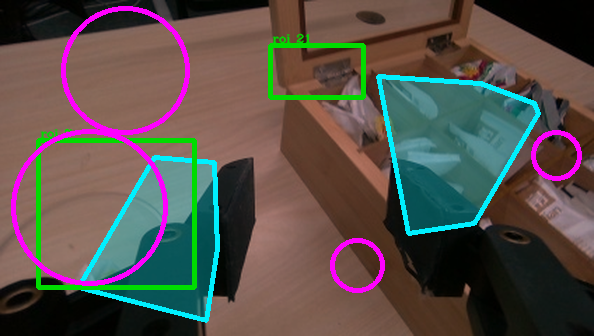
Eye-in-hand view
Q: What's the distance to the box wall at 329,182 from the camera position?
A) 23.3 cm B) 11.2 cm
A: A) 23.3 cm
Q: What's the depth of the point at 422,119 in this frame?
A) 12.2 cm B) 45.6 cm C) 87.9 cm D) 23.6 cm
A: D) 23.6 cm
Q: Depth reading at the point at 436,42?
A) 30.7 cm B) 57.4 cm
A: A) 30.7 cm
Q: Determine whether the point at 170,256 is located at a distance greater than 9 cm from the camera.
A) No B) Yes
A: A) No
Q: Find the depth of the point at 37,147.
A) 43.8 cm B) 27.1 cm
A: B) 27.1 cm
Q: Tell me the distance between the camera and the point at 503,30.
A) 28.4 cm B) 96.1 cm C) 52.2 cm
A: C) 52.2 cm
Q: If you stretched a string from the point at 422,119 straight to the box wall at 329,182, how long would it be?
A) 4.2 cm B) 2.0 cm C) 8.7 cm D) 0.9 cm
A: C) 8.7 cm
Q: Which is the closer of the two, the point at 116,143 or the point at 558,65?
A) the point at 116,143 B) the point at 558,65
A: A) the point at 116,143
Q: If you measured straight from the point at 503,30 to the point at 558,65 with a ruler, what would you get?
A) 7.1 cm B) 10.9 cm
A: B) 10.9 cm
